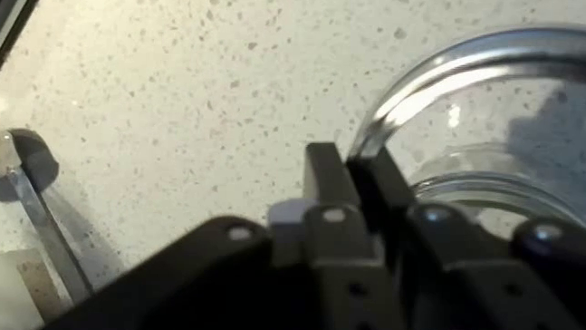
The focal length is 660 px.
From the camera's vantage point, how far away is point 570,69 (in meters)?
0.161

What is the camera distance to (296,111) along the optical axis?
0.946 ft

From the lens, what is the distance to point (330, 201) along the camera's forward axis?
138 millimetres

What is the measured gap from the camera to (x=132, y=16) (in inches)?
11.62

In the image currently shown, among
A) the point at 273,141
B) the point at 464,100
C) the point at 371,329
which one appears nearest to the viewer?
the point at 371,329

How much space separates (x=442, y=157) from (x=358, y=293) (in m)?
0.182

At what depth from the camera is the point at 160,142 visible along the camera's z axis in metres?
0.316

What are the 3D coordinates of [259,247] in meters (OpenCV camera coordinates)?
(-0.006, 0.015, 0.120)

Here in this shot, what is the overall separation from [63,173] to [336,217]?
0.249 m

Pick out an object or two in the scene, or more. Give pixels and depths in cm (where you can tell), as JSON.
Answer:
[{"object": "ring", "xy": [571, 43]}, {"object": "counter", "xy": [227, 17], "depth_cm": 28.1}]

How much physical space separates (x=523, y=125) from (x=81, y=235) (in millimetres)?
228

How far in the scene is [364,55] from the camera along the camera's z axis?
0.270 m

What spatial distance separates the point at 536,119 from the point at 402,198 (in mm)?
137

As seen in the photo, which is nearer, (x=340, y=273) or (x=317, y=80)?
(x=340, y=273)

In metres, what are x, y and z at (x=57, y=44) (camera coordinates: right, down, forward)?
(-0.116, -0.059, 0.314)

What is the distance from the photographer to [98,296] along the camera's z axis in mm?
102

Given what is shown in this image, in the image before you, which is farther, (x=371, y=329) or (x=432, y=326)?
(x=432, y=326)

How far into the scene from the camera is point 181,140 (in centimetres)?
31.2
